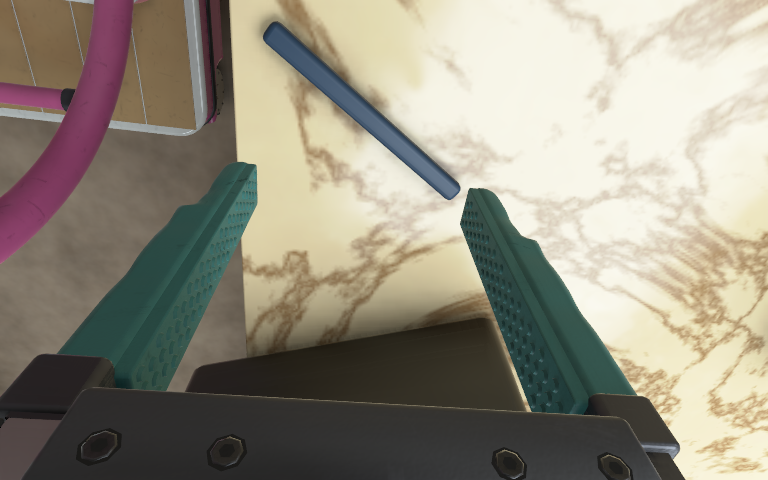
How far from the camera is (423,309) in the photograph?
36.8 centimetres

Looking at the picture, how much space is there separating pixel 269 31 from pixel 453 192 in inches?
6.02

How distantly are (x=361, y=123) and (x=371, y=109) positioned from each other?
11mm

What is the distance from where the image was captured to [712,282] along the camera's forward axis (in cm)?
36.2

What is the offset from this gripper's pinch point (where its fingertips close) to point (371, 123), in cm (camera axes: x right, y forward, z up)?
(0.0, 10.4, 5.7)

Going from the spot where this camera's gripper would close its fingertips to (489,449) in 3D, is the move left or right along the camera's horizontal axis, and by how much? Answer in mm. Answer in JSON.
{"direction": "right", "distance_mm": 23}

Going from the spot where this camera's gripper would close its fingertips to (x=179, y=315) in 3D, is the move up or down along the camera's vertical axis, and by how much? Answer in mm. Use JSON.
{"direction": "down", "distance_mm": 34}

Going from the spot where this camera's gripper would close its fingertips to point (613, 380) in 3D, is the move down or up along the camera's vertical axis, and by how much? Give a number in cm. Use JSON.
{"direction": "down", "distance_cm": 4.6}

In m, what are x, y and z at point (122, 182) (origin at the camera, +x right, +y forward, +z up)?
(-0.654, 1.064, 0.144)

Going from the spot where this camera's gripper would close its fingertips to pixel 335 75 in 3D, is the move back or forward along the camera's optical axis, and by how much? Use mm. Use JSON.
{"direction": "forward", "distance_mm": 91}

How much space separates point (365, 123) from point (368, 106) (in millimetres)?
11

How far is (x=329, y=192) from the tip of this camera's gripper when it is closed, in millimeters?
146

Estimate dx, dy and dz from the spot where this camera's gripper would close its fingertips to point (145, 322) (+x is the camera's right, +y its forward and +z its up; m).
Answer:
(-0.039, -0.083, -0.034)

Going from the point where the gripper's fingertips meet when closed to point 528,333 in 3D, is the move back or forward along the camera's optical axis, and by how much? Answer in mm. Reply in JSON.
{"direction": "back", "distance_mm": 64}

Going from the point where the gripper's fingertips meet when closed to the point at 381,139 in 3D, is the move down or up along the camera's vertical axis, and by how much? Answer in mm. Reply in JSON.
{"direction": "up", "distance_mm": 48}

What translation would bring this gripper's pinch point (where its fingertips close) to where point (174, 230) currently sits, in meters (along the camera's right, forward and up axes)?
(-0.047, -0.055, -0.015)

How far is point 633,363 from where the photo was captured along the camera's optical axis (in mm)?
411

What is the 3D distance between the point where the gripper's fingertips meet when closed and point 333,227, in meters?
0.16

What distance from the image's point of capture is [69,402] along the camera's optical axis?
64 mm

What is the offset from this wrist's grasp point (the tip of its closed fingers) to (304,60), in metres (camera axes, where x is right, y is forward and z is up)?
(-0.039, 0.084, 0.088)
